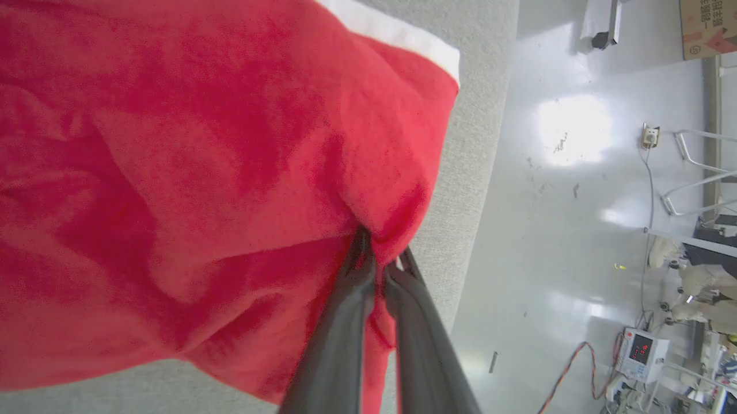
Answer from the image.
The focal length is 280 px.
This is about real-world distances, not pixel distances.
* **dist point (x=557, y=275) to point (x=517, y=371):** 38.4 centimetres.
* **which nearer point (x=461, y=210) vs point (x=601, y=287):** Point (x=461, y=210).
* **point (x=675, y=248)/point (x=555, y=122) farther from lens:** Point (x=675, y=248).
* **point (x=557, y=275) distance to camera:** 107.0 centimetres.
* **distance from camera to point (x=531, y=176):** 91.0 centimetres.
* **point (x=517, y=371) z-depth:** 103.1 centimetres.
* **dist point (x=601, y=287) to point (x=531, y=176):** 80.7 centimetres.
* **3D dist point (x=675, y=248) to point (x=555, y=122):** 136.6 centimetres.
